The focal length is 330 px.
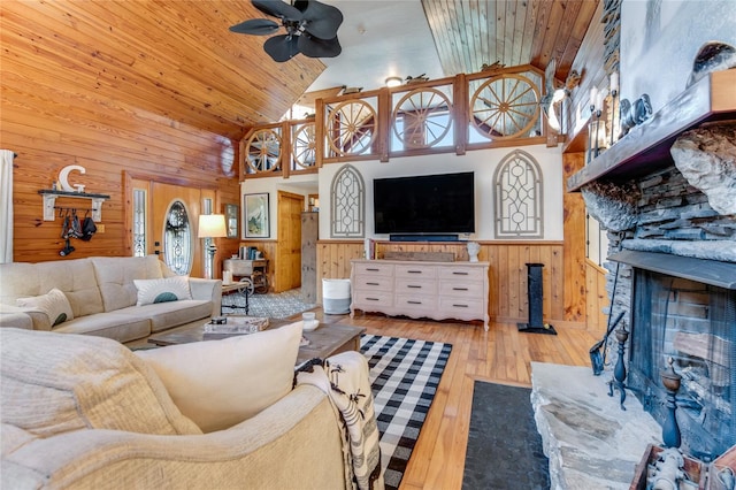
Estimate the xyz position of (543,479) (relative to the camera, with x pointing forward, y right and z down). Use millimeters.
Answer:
(1505, 801, 1068)

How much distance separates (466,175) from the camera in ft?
13.8

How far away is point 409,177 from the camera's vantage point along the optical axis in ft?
14.6

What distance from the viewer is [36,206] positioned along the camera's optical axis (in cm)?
366

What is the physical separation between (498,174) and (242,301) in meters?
4.45

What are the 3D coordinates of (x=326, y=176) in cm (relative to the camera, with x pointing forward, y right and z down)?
(512, -65, -106)

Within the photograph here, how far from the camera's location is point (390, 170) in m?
4.73

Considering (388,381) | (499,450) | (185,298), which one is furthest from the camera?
(185,298)

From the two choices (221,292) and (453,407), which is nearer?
(453,407)

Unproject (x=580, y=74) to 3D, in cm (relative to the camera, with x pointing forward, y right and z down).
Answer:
(310, 200, -161)

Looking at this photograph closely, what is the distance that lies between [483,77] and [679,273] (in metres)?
3.88

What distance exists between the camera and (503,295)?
420 centimetres

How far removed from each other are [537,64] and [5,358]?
497 cm

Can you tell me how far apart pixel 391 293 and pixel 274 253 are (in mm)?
3000

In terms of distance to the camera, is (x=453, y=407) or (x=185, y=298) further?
(x=185, y=298)

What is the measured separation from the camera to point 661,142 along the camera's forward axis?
1074 millimetres

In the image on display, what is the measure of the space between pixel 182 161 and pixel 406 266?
13.2ft

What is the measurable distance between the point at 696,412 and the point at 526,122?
13.1ft

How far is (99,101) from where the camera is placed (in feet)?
13.5

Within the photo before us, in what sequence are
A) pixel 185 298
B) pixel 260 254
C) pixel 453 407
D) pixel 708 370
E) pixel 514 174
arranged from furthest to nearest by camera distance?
1. pixel 260 254
2. pixel 514 174
3. pixel 185 298
4. pixel 453 407
5. pixel 708 370

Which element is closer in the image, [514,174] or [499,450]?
[499,450]

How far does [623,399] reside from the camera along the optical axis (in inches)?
64.0

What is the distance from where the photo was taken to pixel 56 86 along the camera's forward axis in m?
3.69
